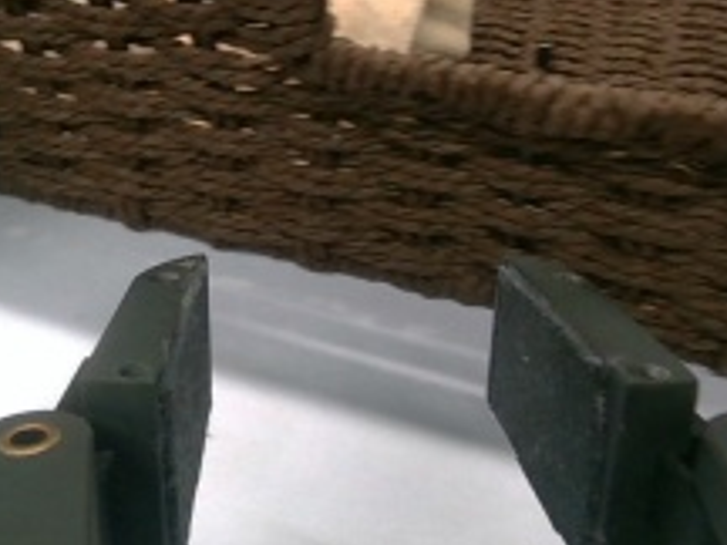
Query: please estimate depth for pixel [395, 499]
[A] 0.314 m [B] 0.144 m
Result: [B]
Query: Pixel [671, 459] and pixel [617, 99]: which of them is farther from the lens?
[A] pixel [671, 459] [B] pixel [617, 99]
Result: [B]
Query: Range to pixel [223, 294]?
[A] 0.187 m [B] 0.400 m
Result: [A]
Query: Is pixel [244, 1] more distant from the camera than 0.25 m?
[A] No [B] Yes
Result: [A]
Query: Please compute the straight-line distance between pixel [223, 294] and pixel [304, 428].
[A] 0.048 m [B] 0.029 m
Result: [A]
Query: What depth would a depth sensor at the camera report for pixel [472, 169]?
[A] 0.164 m [B] 0.099 m
Result: [A]
Query: What is the Euclidean distance between pixel [617, 99] and pixel [472, 169]?
[A] 0.014 m [B] 0.023 m [C] 0.037 m
Result: [C]
Query: For this image, determine the depth of pixel [304, 428].
[A] 0.307 m [B] 0.156 m
Result: [B]
